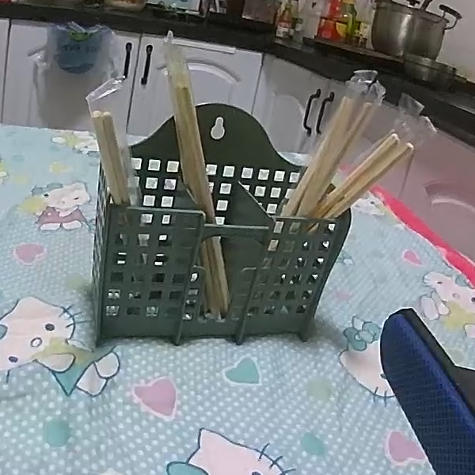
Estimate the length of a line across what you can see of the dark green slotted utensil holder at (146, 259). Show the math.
Real size ≈ 17.7 cm
Edge pixels: (222, 104), (222, 336)
Size in the image = 336 − 104 = 232 px
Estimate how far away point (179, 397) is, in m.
0.295
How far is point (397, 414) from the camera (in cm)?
29.7
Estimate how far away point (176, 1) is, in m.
1.932
